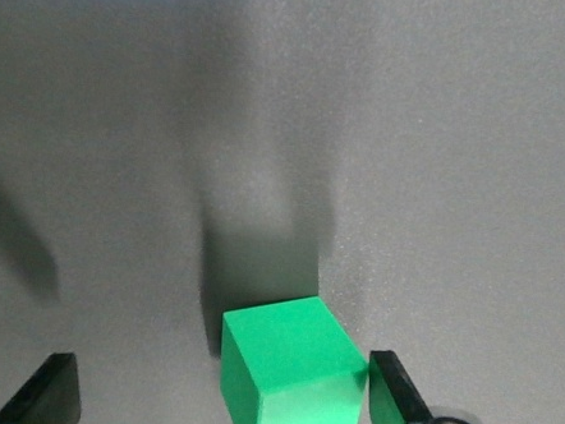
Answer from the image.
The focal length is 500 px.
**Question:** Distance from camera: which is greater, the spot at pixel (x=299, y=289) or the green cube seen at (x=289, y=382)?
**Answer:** The spot at pixel (x=299, y=289).

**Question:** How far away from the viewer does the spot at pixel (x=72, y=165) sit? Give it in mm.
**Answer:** 132 mm, roughly.

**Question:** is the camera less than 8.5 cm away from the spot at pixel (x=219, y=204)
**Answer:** No.

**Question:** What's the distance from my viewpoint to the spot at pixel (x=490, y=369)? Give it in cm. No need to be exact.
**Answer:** 20 cm or so.

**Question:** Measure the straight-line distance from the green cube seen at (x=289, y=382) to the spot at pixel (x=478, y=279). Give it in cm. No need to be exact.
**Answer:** Looks like 8 cm.

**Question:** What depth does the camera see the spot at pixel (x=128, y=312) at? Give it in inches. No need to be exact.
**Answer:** The camera is 6 in from the spot at pixel (x=128, y=312).

